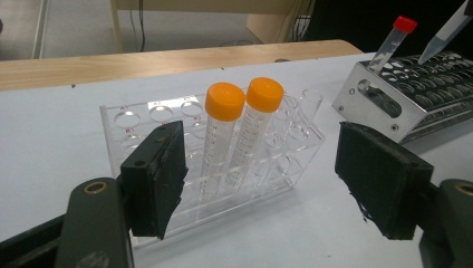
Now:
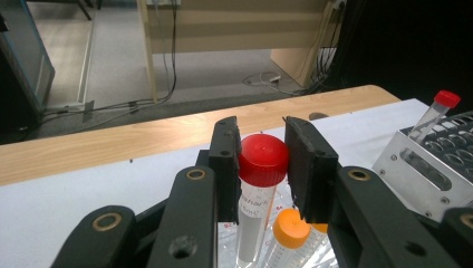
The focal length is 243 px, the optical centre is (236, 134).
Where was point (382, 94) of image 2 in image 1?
[348, 47]
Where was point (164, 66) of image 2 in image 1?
[132, 27]
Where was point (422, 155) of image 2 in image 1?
[378, 85]
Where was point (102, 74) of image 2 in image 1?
[61, 32]
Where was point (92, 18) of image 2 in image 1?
out of view
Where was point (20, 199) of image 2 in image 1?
out of view
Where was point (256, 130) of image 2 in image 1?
[218, 70]
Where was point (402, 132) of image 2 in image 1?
[361, 63]
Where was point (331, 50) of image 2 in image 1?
[306, 21]
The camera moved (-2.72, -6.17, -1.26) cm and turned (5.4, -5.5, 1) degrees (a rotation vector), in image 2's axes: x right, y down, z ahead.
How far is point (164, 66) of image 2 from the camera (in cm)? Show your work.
Match in image 1: (132, 27)
Lens distortion: small
With the camera's turn undone = (132, 27) rotated by (-5.4, 5.5, -1) degrees = (160, 58)
Shift in y = 58 − 66 = -8 px, too small to triangulate
Estimated depth ≈ 200.3 cm
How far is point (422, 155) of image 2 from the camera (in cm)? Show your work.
Match in image 1: (378, 85)
Lens distortion: small
With the camera's turn undone = (378, 85) rotated by (-5.4, 5.5, -1) degrees = (408, 103)
Shift in y = 103 − 155 = -52 px
Pixels from centre = 103 − 134 = -31 px
Depth = (focal length × move down − pixels from centre × move ahead) / shift = (243 × (-6.17) − (-31) × (-1.26)) / (-52) = (-1499.31 − 39.06) / (-52) = -1538.37 / (-52) = 29.6 cm
